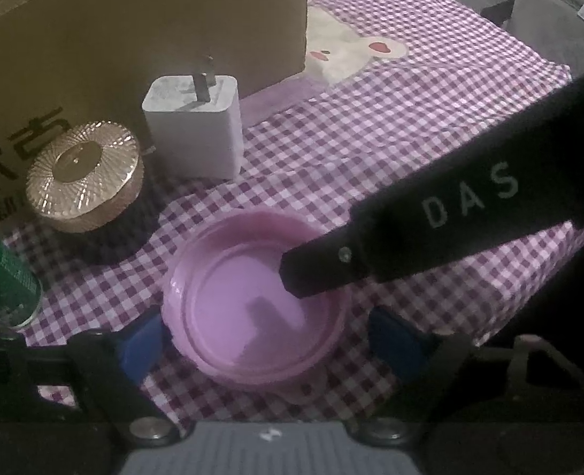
closer one? the point at (x=326, y=162) / the point at (x=26, y=318)
Answer:
the point at (x=26, y=318)
In this picture, how far from the camera is the point at (x=210, y=98)? A rough figure will do. Write numbers in words.
Answer:
one hundred seventy-five millimetres
Is the camera more than 100 millimetres away from the point at (x=95, y=45)? Write 1 for yes and 0 for no.
Answer:
1
From this vantage point, how far off is the point at (x=401, y=81)? A rough figure will do. Write numbers in words.
Answer:
two hundred fifty-five millimetres
Say whether the point at (x=507, y=61) sits closer to the lens than the point at (x=3, y=241) does. Write 1 for yes and 0 for no.
Answer:
0
